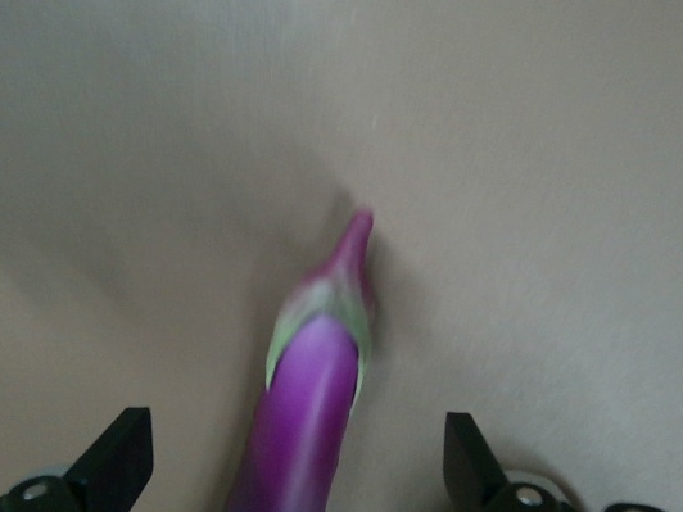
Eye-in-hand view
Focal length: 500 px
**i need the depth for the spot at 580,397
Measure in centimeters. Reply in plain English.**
From the lens, the spot at 580,397 is about 20.4cm away.

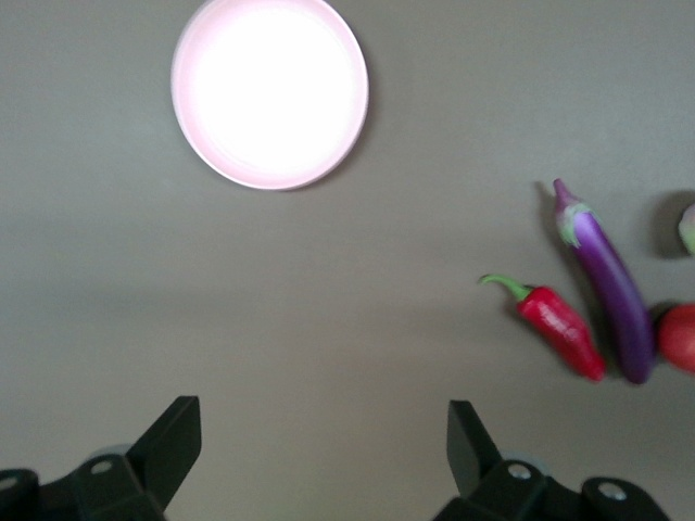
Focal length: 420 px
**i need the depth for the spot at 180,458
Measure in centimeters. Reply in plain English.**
From the lens, the spot at 180,458 is about 13.5cm away.

